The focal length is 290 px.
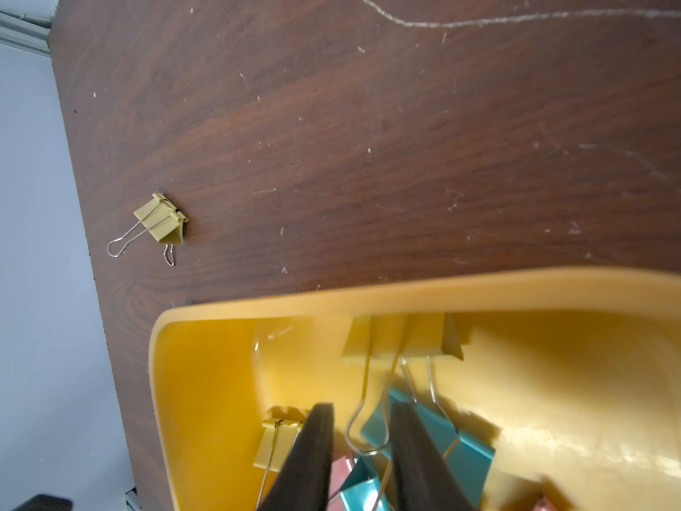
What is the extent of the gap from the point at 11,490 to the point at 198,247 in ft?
1.615

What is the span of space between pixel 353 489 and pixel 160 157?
0.294 metres

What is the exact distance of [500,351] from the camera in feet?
0.371

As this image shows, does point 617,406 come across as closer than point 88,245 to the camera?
Yes

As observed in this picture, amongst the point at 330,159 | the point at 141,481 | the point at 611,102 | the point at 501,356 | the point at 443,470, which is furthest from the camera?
the point at 141,481

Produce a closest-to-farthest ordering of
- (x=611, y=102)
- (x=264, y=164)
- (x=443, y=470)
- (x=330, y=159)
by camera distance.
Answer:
(x=443, y=470)
(x=611, y=102)
(x=330, y=159)
(x=264, y=164)

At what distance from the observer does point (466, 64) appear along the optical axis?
0.111 meters

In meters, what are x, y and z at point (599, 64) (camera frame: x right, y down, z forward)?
(0.082, -0.056, 0.089)

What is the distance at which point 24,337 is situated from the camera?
1.408 ft

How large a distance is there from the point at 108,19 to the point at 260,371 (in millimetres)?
383

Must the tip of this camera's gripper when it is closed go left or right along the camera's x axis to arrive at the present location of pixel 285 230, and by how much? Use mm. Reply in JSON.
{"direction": "left", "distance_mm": 37}

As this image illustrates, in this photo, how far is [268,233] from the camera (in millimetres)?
191

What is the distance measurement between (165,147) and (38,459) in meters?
0.501

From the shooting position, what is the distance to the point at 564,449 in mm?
103

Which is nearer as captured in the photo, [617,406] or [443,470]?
[443,470]

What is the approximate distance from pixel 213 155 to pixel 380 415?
0.202 m

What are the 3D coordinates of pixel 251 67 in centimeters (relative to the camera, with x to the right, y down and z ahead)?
(-5.6, -11.2, 18.4)

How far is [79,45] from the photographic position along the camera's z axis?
1.252ft

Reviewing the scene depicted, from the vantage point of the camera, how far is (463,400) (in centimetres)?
12.4

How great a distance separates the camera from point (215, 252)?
0.233 meters

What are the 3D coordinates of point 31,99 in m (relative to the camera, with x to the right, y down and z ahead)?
(-0.472, -0.222, 0.449)

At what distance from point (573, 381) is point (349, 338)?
3.45 inches

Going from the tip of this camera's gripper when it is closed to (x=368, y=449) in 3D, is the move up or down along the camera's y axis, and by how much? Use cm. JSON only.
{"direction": "down", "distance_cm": 4.2}

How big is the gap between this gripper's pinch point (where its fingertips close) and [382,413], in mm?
60

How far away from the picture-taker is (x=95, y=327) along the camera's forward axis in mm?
483

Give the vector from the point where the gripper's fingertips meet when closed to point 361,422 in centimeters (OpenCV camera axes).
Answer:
(0.9, 3.6, 6.5)

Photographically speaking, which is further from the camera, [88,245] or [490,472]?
[88,245]
